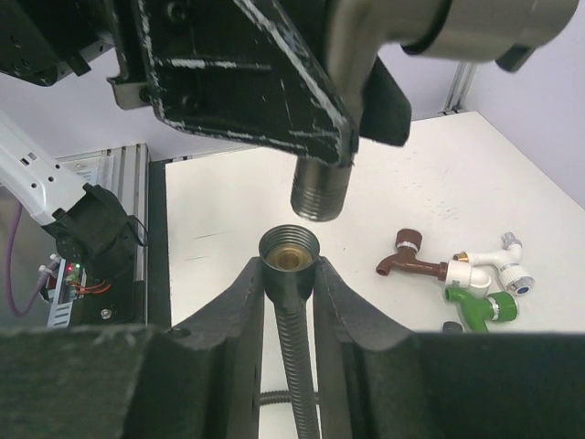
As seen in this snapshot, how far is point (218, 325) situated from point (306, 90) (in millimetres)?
65

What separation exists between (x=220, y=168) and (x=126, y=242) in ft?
0.818

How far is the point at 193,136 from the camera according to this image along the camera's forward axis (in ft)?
2.514

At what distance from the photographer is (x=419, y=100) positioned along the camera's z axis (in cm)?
84.9

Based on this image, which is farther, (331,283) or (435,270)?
(435,270)

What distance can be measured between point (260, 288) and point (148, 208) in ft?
1.893

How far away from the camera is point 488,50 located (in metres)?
0.099

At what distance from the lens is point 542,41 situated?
0.343ft

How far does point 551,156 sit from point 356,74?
72.1 centimetres

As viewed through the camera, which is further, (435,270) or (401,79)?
(401,79)

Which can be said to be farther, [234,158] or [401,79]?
[401,79]

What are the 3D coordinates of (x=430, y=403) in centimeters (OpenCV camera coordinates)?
(1.3, 1.7, 3.4)

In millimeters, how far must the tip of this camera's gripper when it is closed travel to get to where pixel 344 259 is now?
410

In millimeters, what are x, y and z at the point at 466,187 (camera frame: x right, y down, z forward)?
(316, -66, 648)

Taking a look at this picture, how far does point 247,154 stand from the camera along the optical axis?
2.379ft

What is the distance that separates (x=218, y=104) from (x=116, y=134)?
2.291 ft

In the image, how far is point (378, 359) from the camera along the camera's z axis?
0.043 m

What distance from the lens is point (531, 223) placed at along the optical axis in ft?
1.931

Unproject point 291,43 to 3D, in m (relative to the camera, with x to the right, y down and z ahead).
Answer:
(-0.001, -0.049, 0.096)

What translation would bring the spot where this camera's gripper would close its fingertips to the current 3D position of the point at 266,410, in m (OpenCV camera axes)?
(-0.029, 0.194, 0.255)

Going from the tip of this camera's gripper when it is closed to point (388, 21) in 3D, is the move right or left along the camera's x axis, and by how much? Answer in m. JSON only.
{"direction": "right", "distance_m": 0.026}

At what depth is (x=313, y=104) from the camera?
98mm

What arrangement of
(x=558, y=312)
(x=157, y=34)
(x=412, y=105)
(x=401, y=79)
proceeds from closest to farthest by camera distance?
(x=157, y=34) → (x=558, y=312) → (x=401, y=79) → (x=412, y=105)

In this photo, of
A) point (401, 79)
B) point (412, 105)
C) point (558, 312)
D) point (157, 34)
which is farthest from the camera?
point (412, 105)

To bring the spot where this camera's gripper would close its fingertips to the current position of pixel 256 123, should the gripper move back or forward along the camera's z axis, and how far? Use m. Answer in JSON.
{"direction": "back", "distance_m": 0.031}

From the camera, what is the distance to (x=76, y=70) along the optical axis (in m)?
0.223

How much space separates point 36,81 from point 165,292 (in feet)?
1.141
